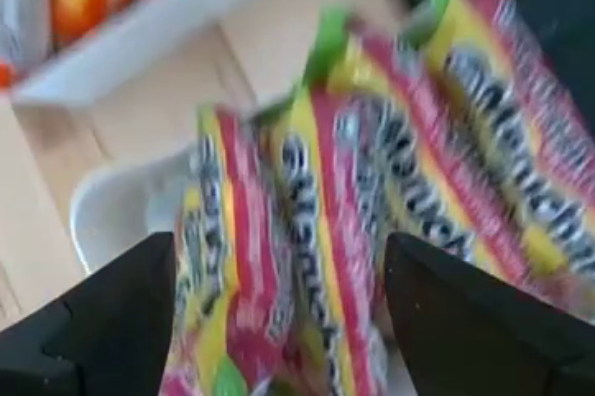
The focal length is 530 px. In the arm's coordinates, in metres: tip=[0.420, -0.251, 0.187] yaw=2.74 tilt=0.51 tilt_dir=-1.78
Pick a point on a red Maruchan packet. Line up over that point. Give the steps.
Red Maruchan packet: at (327, 179)
Spot straight below the gripper: (287, 250)
Offset right in the picture: about 0.015 m
Offset up in the picture: about 0.024 m
Picture right, in the arm's axes = (cos(yaw), sin(yaw)) = (cos(2.74), sin(2.74)) = (-0.920, 0.391)
Picture up, in the arm's axes = (-sin(yaw), cos(yaw)) = (-0.391, -0.920)
Move = offset right * picture right + offset up * picture up = 0.015 * (-0.920, 0.391) + 0.024 * (-0.391, -0.920) = (-0.023, -0.016) m
New position = tip + move = (0.420, -0.251) + (-0.023, -0.016) = (0.397, -0.267) m
Distance to move = sqrt((-0.023)^2 + (-0.016)^2) = 0.028 m
Lined up before the move (within 0.02 m)? 0.028 >= 0.02, so no
